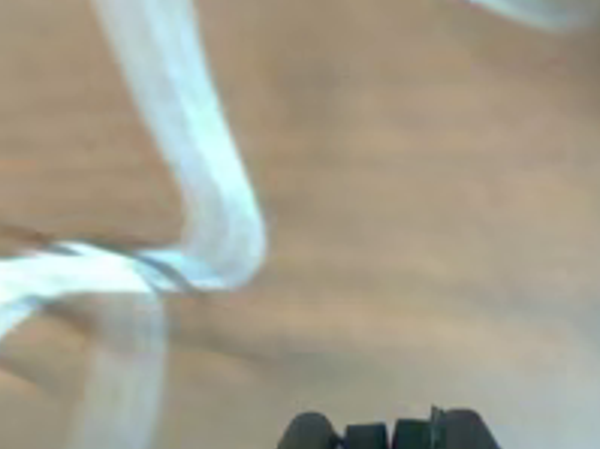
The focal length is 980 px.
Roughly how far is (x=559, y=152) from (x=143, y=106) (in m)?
0.12

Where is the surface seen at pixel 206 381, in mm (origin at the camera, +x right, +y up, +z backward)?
(-24, -40, -265)

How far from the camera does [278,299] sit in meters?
0.26

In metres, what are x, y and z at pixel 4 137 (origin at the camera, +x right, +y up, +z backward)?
(-0.086, 0.026, -0.294)

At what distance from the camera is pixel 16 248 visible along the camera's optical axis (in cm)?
29.1

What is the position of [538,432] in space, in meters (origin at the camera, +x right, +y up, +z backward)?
(0.056, -0.048, -0.229)

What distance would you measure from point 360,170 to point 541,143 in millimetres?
46

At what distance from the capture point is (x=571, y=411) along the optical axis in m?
0.23

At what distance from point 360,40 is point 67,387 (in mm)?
126

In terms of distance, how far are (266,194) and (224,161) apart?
1.5 centimetres

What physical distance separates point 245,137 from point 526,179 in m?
0.08

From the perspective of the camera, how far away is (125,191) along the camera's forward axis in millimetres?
276

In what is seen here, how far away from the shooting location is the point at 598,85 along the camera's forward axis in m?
0.22

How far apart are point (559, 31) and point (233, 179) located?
9.3 cm

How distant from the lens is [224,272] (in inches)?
10.35

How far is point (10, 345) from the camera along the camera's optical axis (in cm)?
29.1

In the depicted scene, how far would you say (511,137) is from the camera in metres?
0.23

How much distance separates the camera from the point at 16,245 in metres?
0.29
